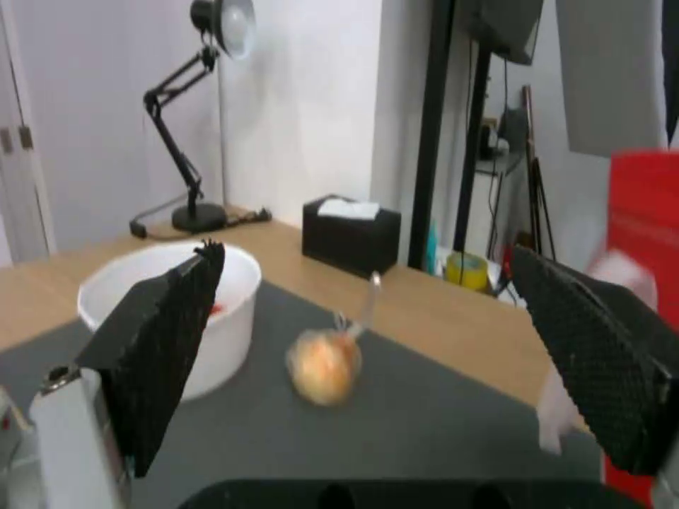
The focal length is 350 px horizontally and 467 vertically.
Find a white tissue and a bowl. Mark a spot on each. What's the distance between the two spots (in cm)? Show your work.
White tissue: pixel (336, 207), depth ≈ 78.6 cm
Bowl: pixel (227, 334), depth ≈ 43.8 cm
Gap across the image ≈ 20.6 cm
Depth gap = 78.6 − 43.8 = 34.8 cm
Distance = √(gap across the image² + depth gap²) = √(20.6² + 34.8²) = 40.4 cm
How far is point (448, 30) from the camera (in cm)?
79.2
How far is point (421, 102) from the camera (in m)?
1.00
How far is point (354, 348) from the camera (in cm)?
48.6
